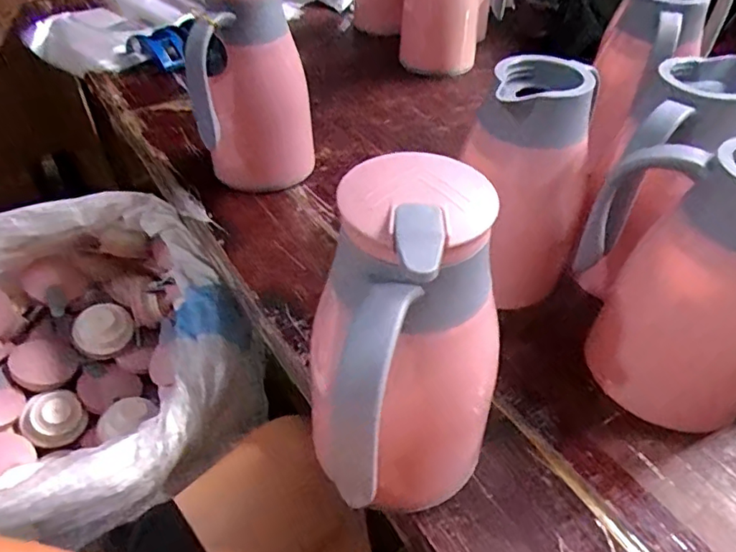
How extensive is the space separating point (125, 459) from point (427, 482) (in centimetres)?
33.5

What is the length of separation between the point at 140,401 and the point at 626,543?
62.8cm

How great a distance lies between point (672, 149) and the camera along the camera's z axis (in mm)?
408

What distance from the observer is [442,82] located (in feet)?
3.327

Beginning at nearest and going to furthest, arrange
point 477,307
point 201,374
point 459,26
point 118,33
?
1. point 477,307
2. point 201,374
3. point 459,26
4. point 118,33

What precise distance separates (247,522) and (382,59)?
0.815 m

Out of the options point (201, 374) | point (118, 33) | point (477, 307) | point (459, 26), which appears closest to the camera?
point (477, 307)

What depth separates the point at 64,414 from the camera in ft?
2.537

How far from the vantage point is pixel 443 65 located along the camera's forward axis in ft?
3.356

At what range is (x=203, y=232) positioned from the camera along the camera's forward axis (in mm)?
731

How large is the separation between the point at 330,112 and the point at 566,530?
748 mm

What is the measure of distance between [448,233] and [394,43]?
913mm

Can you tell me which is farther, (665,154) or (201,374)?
(201,374)

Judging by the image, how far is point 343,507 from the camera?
1.946 ft

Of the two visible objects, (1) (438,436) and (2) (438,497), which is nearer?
(1) (438,436)

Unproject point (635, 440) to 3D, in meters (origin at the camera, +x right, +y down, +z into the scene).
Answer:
(0.231, 0.142, 0.471)

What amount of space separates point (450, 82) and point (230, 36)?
497mm

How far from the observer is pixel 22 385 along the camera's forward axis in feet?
2.586

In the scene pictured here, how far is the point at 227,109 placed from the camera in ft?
2.466

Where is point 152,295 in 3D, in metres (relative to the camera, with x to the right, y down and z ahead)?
(-0.342, 0.031, 0.868)

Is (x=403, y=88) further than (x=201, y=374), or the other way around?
(x=403, y=88)

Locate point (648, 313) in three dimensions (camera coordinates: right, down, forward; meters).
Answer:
(0.233, 0.031, 0.454)

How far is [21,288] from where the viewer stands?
860 millimetres
